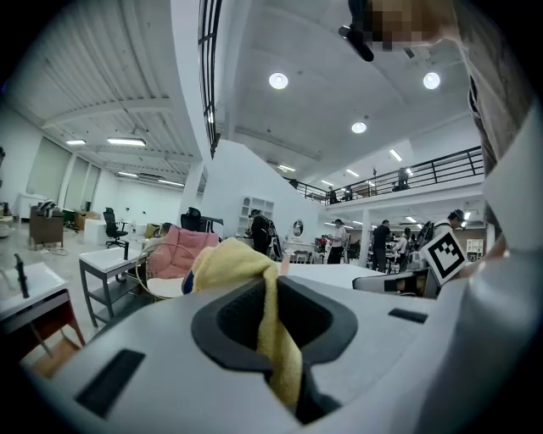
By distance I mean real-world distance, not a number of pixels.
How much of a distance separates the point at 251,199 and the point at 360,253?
15.304 ft

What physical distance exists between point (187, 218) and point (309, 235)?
384.9 cm

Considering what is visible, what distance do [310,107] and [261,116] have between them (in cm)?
221.9

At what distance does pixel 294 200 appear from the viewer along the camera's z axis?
171.21 inches

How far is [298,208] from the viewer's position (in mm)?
4373

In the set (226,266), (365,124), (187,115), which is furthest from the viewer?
(365,124)

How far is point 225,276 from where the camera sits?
9.8cm

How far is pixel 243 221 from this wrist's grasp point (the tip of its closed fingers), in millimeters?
3529

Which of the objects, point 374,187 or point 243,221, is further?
point 374,187

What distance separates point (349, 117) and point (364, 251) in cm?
550.4

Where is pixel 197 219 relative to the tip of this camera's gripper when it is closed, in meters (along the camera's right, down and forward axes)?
(-1.253, 0.040, 1.906)

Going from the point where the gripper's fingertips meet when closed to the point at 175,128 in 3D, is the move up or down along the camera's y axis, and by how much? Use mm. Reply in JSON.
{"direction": "up", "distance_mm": 1692}

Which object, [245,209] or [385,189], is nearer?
[245,209]

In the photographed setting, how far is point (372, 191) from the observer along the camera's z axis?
15.499ft

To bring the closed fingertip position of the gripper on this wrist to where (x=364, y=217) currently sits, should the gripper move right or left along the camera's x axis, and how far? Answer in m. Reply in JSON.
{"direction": "right", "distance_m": 3.892}

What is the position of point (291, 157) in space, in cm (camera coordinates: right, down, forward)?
(138.9, -374.5, 786.0)

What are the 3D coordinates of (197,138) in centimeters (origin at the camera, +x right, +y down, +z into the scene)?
(-128.8, -134.9, 189.0)

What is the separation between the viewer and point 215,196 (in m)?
3.426

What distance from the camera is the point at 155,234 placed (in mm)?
1730

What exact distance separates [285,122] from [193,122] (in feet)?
16.611

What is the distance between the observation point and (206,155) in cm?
274.1

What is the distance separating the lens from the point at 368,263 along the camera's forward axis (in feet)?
13.701

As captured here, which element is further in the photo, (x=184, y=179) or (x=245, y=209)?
(x=184, y=179)

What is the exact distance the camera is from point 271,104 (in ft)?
14.135

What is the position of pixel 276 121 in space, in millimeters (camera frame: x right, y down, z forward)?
(286, -4386, 5243)

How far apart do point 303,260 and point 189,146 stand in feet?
14.160

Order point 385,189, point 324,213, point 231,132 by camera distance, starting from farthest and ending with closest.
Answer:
point 324,213
point 231,132
point 385,189
